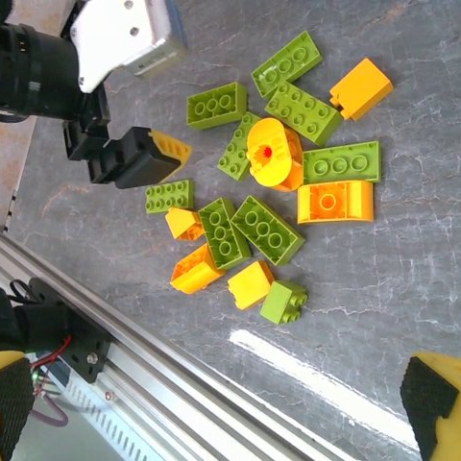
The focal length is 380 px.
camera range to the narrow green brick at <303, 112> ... 12.9 in.
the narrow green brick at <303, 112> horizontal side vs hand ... Right.
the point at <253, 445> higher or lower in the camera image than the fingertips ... Lower.
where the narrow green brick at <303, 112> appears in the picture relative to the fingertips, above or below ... Above.
